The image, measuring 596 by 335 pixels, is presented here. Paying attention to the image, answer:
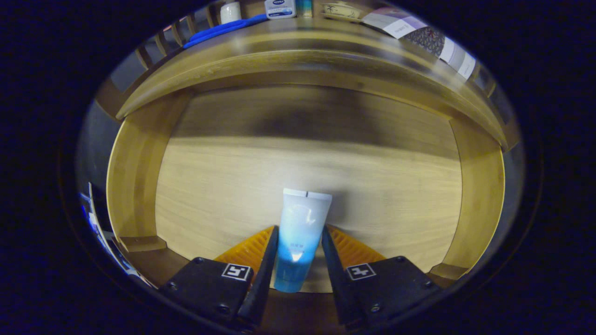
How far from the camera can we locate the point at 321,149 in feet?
0.522

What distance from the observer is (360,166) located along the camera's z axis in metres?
0.153

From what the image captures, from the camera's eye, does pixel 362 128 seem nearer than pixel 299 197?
No

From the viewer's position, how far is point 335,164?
15.5 centimetres

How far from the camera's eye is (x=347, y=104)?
173 millimetres

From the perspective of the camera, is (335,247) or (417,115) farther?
(417,115)

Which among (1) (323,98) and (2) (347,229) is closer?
(2) (347,229)

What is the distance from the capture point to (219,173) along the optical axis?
155 mm

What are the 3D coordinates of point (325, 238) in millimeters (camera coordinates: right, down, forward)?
(21, 72, 121)

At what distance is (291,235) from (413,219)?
146 millimetres

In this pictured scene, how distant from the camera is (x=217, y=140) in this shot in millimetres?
166

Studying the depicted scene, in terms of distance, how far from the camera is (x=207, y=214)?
0.463 ft

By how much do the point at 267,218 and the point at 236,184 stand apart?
0.053 m

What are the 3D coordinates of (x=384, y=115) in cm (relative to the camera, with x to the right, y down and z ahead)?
(11.2, -8.5, 16.8)

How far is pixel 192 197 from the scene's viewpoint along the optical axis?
14.6cm

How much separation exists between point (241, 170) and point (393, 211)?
0.178 m
